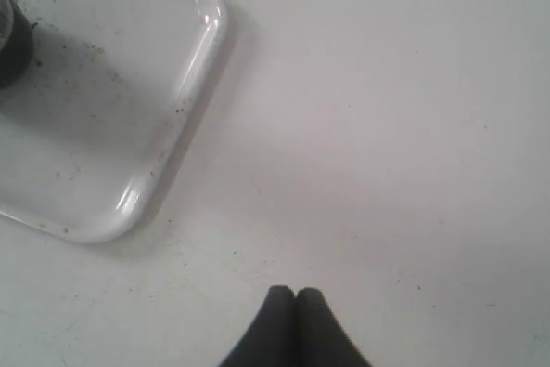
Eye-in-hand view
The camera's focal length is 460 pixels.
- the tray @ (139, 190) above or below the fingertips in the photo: above
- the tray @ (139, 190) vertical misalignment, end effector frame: 2.1 centimetres down
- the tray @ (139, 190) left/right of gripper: left
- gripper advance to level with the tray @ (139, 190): 17.3 centimetres
